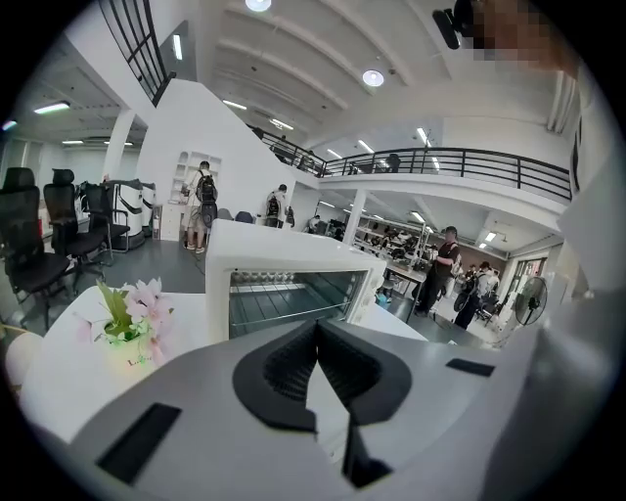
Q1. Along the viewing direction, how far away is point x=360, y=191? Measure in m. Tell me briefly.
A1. The camera is separated from point x=360, y=191 by 4.079 m.

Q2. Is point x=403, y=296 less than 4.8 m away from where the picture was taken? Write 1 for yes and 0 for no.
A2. 1

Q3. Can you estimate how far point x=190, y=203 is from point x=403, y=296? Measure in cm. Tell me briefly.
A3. The actual distance between point x=403, y=296 and point x=190, y=203 is close to 519.1 cm.

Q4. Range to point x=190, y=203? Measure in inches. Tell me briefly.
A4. The distance between the lens and point x=190, y=203 is 98.8 in.

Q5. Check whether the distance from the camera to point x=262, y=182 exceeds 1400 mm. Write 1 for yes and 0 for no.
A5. 1

